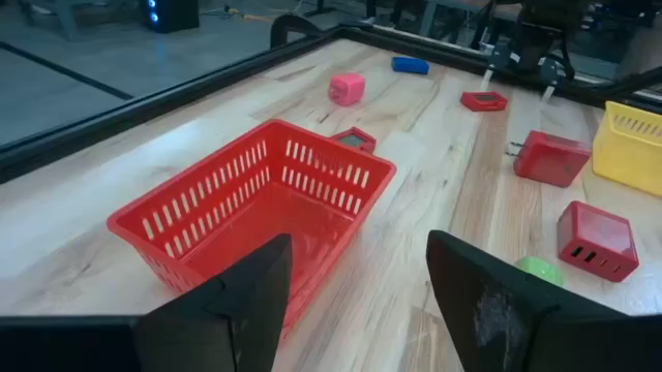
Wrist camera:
How far to go forward till I'm level with the yellow bin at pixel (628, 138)? No need to be exact.
Approximately 10 inches.

Give me the in-plane correction for aiming the gripper at the green block at pixel (534, 265). No need to be exact.
Right by 5 inches; down by 3 inches.

How far must the arm move sideways so the gripper is aligned with the red basket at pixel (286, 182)? No need to be exact.
Left by 2 inches.

